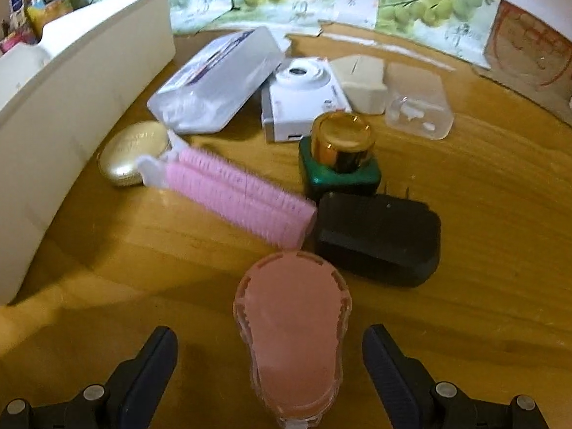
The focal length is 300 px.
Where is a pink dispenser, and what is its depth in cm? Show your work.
Location: (291, 345)
Opposite edges: (250, 360), (345, 334)
Apparent size = sqrt((345 - 250)**2 + (360 - 334)**2) = 98 px
Real size ~ 3.8 cm
Depth = focal length * real size / apparent size = 300 * 3.8 / 98 = 11.6 cm
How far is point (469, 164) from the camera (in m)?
0.18
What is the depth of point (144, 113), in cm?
21.8
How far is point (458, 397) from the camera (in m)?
0.06
